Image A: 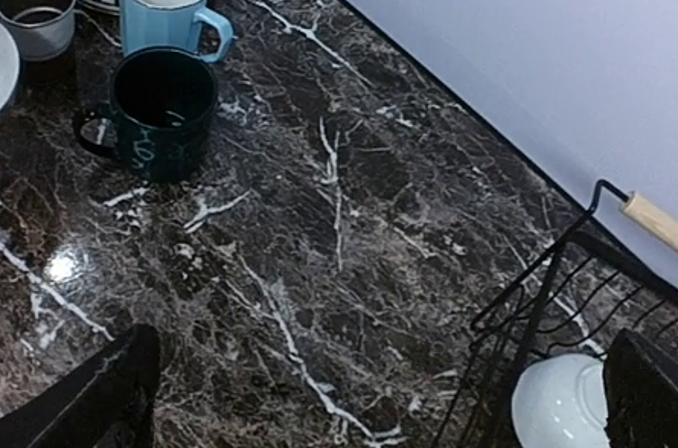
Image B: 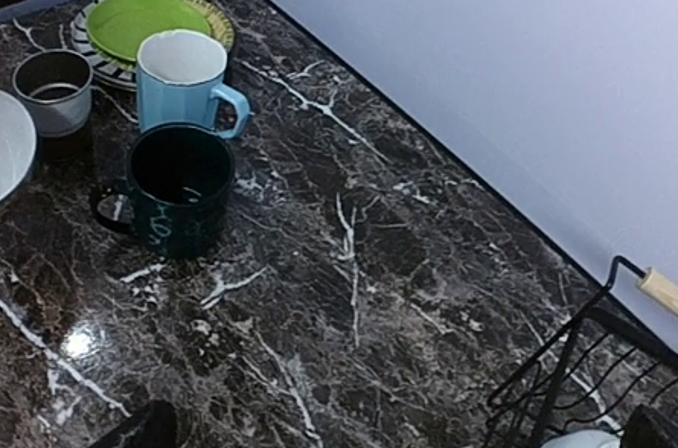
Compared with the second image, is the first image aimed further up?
no
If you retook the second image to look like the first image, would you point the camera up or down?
down
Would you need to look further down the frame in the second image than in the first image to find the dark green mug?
yes
